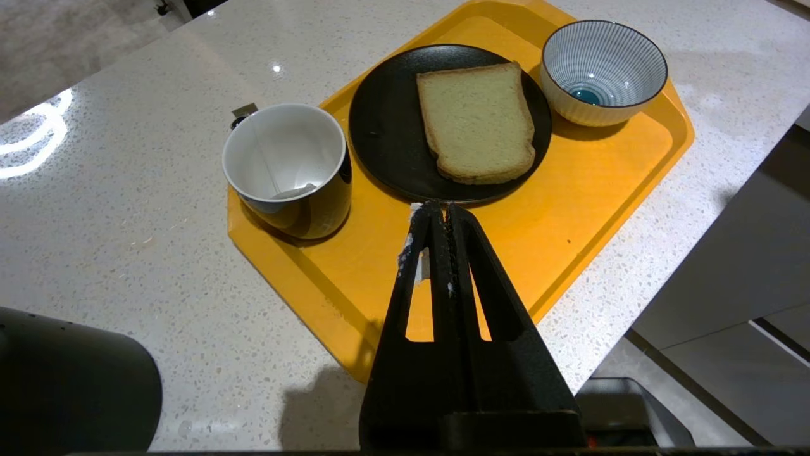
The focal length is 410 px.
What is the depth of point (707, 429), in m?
1.026
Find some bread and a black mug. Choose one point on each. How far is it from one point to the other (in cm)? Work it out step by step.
Bread: pixel (476, 118), depth ~ 40.5 cm
Black mug: pixel (285, 152), depth ~ 34.8 cm
Gap in the image plane ~ 17.8 cm
Depth gap = 40.5 - 34.8 = 5.7 cm
Distance = sqrt(gap in the image plane**2 + depth gap**2) = sqrt(17.8**2 + 5.7**2) = 18.7 cm
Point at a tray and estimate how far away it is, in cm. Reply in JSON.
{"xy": [552, 223], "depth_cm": 37.8}
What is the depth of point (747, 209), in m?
0.603
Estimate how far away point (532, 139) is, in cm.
38.7
